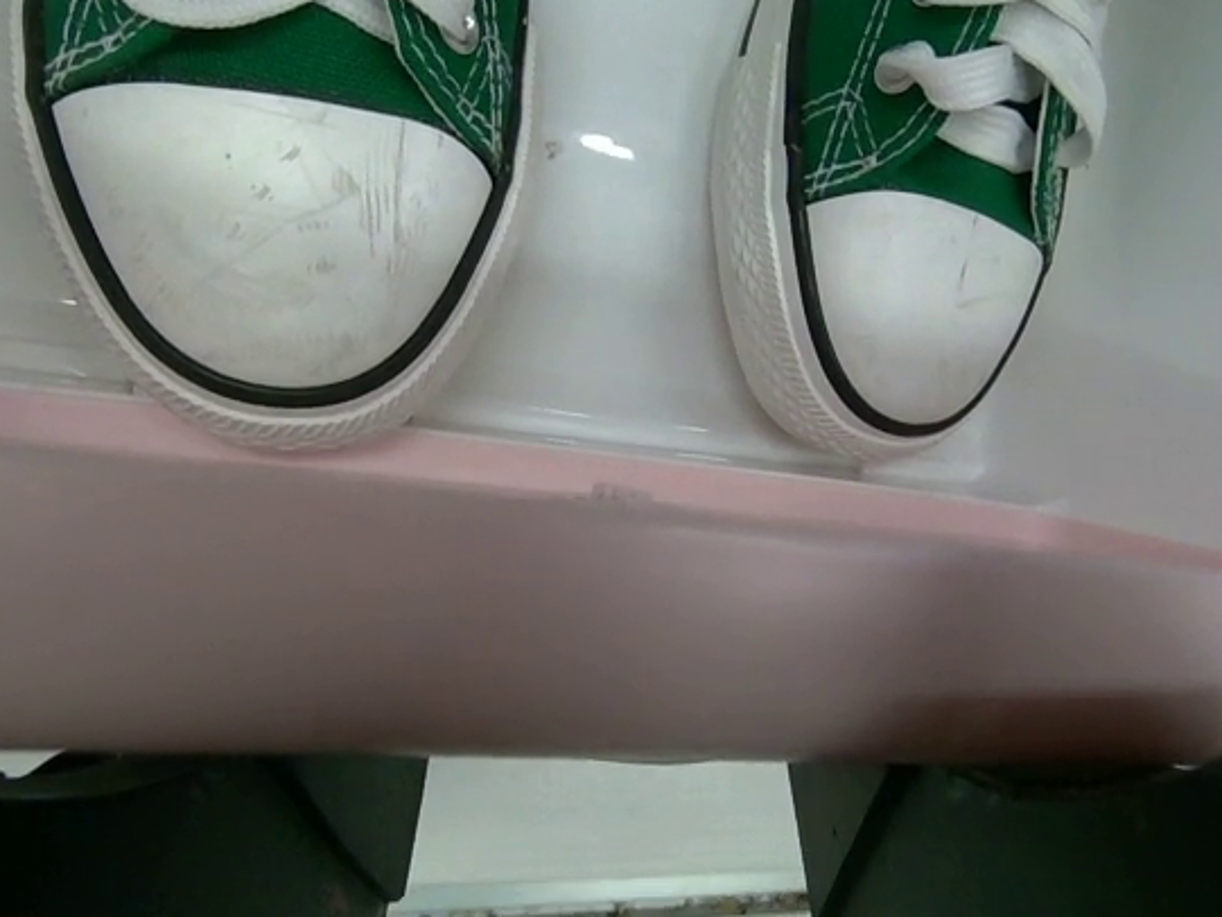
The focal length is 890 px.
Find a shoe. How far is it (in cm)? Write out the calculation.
Location: (278, 129)
Edge pixels: (39, 194), (520, 194)
Span in pixels = 520 - 39 = 481 px
Actual span ~ 7.7 cm
Distance = focal length * actual span / span in pixels = 890 * 7.7 / 481 = 14.2 cm
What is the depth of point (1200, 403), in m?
0.191
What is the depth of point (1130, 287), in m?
0.208
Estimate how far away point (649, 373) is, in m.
0.218
